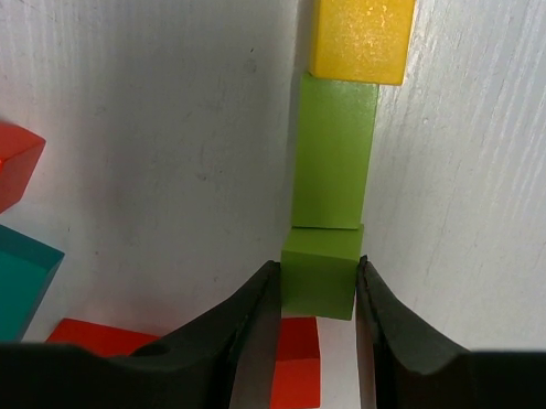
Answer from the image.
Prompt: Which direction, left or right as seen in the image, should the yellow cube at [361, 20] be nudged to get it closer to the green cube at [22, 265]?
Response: left

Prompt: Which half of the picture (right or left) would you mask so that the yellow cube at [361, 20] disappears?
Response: right

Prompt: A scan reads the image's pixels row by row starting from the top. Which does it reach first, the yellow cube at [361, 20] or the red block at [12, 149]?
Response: the yellow cube

